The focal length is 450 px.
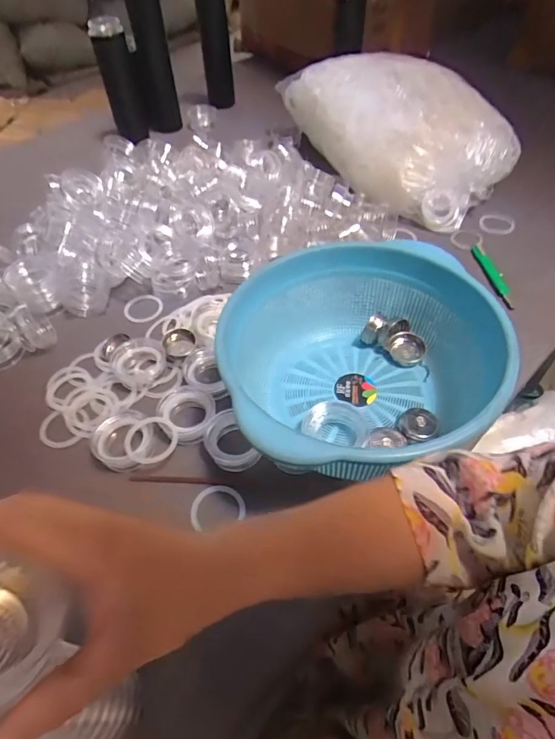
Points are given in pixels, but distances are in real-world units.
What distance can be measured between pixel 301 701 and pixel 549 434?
65.9cm

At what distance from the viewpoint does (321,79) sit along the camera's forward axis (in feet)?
2.97

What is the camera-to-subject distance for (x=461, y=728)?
10.82 inches

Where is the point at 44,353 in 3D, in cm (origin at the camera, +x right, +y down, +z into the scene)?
(-33.7, -2.3, 65.0)

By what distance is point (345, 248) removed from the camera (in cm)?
52.8

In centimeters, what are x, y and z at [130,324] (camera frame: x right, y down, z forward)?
(-22.4, -6.9, 68.5)

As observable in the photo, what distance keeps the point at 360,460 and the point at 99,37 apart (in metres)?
1.01

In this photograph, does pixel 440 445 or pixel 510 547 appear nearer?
pixel 510 547

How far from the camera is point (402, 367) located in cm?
54.4

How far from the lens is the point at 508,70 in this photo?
98.0cm

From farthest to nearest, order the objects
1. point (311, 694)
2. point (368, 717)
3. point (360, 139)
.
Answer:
point (360, 139), point (311, 694), point (368, 717)

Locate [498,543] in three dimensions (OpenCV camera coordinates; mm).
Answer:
(140, 110, 285)

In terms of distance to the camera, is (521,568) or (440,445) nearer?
(521,568)

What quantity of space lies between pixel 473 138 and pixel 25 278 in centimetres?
77.7

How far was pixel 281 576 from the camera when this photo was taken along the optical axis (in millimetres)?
242

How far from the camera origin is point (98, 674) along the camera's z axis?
181mm

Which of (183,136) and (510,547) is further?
(183,136)

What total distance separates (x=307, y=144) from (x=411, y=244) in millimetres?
574

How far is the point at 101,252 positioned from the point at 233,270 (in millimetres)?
199

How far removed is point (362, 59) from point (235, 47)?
2.284ft

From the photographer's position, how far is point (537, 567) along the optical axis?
0.27m

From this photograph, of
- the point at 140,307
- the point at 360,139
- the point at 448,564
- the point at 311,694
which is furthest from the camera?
the point at 360,139

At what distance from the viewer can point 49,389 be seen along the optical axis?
1.957 feet
